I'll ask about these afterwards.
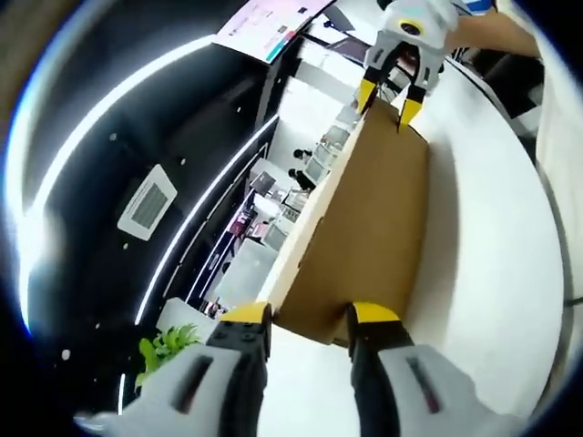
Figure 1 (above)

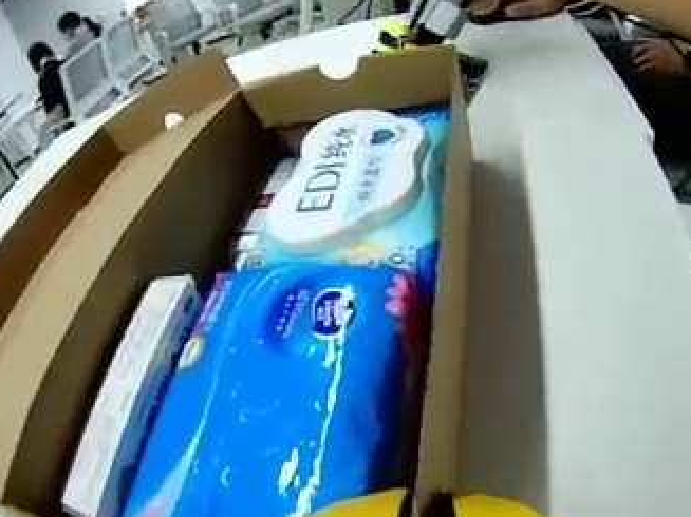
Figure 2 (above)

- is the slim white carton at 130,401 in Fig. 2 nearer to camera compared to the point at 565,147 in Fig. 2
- yes
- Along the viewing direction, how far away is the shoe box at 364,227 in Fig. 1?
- Close to 0.15m.
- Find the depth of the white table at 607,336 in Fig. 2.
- 0.18m from the camera.
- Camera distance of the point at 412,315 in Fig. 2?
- Somewhere near 0.16m.
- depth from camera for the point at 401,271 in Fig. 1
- Maybe 0.15m.
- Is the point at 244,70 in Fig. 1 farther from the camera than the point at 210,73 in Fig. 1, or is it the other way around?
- The point at 244,70 in Fig. 1.
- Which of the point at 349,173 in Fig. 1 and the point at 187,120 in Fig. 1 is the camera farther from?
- It would be the point at 187,120 in Fig. 1.
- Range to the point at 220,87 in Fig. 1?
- Roughly 2.38m from the viewpoint.
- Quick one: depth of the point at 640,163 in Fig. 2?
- Approximately 0.26m.
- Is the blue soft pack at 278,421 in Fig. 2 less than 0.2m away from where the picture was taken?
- yes
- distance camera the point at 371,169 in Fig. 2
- Maybe 0.22m.
